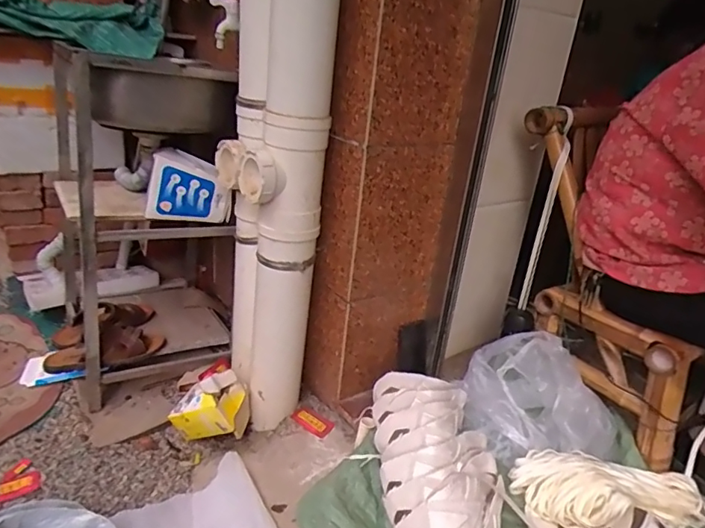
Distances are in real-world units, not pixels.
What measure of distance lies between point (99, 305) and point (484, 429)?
0.883 m

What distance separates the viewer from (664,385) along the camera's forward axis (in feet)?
2.915

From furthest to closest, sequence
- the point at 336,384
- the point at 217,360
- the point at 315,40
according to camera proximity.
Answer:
the point at 217,360
the point at 336,384
the point at 315,40

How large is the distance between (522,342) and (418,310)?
0.227 metres

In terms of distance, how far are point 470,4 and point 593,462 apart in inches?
32.16

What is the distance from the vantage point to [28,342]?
1356 mm

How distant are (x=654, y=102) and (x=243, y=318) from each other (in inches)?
34.24

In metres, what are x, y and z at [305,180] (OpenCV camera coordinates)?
(-0.081, -0.145, 0.893)

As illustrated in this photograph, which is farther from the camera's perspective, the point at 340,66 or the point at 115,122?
the point at 115,122

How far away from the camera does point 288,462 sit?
996 millimetres

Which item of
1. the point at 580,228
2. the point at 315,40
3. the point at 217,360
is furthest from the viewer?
the point at 217,360

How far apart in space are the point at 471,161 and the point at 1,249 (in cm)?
136.2

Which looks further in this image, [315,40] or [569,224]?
[569,224]

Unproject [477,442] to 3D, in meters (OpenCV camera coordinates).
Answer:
(0.215, 0.308, 0.885)

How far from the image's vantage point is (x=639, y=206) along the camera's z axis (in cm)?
86.2

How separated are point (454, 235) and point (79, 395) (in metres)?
0.875

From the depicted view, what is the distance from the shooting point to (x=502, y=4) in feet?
2.875

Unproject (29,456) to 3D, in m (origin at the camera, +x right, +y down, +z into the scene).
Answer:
(-0.630, 0.375, 1.003)

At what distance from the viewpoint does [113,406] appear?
3.682 feet

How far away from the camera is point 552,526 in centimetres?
82.8

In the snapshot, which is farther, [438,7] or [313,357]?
[313,357]

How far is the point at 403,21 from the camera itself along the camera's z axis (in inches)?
32.41

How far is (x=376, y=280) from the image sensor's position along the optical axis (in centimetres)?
102.7
